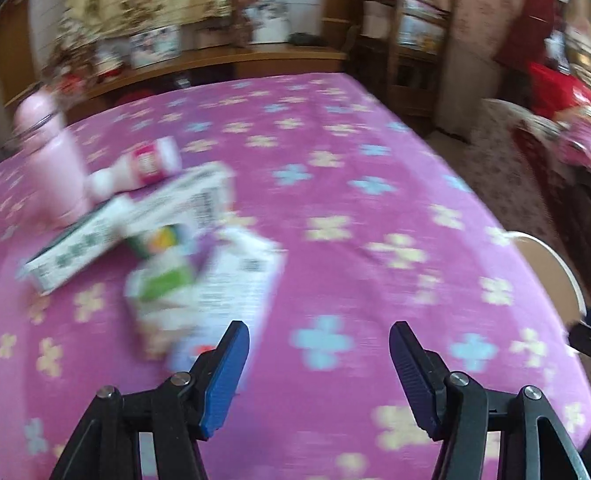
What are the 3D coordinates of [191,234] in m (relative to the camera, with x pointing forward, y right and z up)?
(0.233, -0.094, 0.006)

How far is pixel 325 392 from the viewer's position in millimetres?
159

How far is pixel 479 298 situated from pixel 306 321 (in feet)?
0.540

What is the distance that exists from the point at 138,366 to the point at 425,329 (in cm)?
22.5

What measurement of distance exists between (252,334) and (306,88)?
53.3 cm

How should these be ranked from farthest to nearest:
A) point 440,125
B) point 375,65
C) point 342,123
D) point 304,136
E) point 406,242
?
point 440,125, point 375,65, point 342,123, point 304,136, point 406,242

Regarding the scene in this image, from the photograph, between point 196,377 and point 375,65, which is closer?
point 196,377

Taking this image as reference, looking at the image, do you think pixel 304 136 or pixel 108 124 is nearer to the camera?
pixel 304 136

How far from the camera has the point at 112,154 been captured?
35.4cm

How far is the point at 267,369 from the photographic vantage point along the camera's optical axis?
168 mm

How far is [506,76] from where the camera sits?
0.973m

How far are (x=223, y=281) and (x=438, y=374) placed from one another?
15.6 centimetres

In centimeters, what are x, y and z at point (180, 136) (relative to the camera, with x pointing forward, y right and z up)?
(37.6, -18.1, 16.3)

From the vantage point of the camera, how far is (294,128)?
39.1cm

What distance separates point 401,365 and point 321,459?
0.099 metres

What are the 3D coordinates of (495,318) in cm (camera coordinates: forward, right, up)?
(19.4, 18.5, -7.1)

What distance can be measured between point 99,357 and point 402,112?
1.496 metres

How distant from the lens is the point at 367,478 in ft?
0.385

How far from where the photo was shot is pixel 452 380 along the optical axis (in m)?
0.065

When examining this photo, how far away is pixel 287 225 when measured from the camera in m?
0.256

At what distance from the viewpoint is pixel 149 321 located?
6.29 inches

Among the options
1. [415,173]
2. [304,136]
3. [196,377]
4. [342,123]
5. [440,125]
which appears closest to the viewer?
[196,377]

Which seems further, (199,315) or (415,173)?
(415,173)
